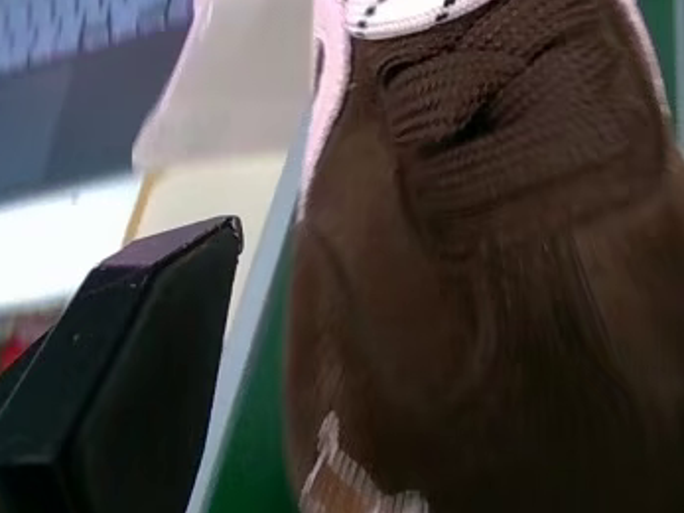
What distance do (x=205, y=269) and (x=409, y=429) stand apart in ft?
0.119

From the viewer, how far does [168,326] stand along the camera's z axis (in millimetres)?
81

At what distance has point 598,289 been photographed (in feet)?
0.345

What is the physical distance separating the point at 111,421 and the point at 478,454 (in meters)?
0.052

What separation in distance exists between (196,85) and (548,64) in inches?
7.51

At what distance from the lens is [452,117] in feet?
0.385

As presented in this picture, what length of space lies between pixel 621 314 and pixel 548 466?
0.074 ft

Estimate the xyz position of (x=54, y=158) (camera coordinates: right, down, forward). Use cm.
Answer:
(-14.4, -5.0, 40.8)

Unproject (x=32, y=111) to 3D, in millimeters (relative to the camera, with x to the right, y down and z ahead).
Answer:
(-165, -79, 435)

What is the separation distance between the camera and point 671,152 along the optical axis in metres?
0.112

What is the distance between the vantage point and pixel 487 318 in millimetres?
109

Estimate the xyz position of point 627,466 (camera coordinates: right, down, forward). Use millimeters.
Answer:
(36, 26, 95)

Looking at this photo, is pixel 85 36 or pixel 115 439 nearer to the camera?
pixel 115 439

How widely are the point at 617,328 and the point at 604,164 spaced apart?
2.4cm

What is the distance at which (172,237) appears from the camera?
3.69 inches

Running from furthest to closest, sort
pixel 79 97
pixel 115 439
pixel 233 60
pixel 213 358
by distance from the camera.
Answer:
1. pixel 79 97
2. pixel 233 60
3. pixel 213 358
4. pixel 115 439

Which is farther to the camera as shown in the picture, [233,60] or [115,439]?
[233,60]

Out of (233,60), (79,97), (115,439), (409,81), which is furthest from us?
(79,97)

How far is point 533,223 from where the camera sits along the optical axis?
109mm

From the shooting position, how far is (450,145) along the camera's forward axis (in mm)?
117

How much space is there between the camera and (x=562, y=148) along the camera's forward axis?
0.365 ft

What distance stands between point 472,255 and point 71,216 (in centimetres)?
31.3
